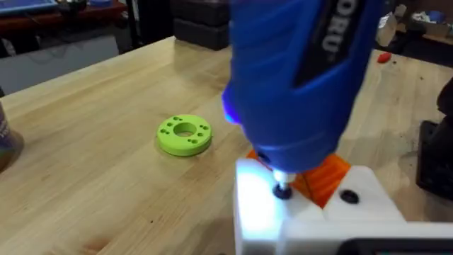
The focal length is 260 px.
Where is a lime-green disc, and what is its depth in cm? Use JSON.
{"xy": [185, 131], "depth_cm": 44.4}
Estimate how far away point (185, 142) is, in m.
0.397
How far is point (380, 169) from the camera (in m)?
0.408
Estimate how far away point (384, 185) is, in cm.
38.5
